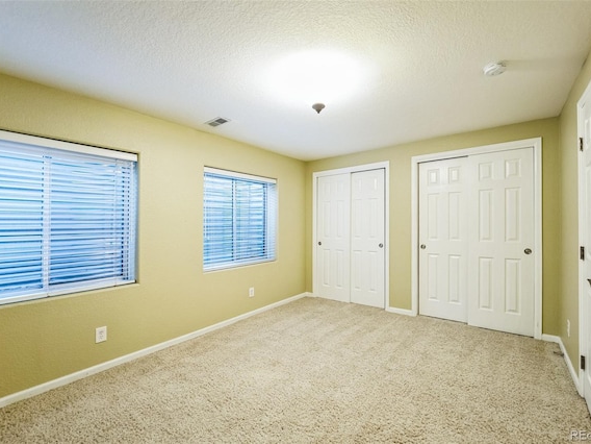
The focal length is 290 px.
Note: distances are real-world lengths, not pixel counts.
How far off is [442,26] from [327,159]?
3.23m

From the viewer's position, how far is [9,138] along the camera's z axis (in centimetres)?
217

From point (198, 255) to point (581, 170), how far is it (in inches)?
139

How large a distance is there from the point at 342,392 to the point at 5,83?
3.30 metres

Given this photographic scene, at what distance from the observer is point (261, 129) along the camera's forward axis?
11.2 ft

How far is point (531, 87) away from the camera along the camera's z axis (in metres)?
2.28

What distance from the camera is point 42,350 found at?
2.27m

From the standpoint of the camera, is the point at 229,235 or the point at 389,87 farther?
the point at 229,235

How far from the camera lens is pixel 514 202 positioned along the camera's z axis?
317 centimetres

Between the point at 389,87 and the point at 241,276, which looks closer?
the point at 389,87

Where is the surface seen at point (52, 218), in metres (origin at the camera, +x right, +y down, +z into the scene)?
(-1.95, -0.03, 2.41)

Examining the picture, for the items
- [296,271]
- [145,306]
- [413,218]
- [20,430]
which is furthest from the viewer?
[296,271]

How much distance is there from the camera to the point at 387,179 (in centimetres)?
413

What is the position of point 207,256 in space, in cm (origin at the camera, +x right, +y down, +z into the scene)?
(-106, 42, 357)

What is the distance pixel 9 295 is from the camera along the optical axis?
220 cm

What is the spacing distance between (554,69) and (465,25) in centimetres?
100

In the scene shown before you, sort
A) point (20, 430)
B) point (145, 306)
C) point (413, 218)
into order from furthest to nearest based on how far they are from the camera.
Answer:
1. point (413, 218)
2. point (145, 306)
3. point (20, 430)

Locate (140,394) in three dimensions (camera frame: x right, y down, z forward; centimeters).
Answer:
(-115, 128, 221)

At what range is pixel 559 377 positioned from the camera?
2258 millimetres

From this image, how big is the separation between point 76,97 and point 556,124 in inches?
179

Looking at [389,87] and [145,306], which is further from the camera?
[145,306]

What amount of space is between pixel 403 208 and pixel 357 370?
2294mm

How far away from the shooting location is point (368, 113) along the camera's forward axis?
9.38ft
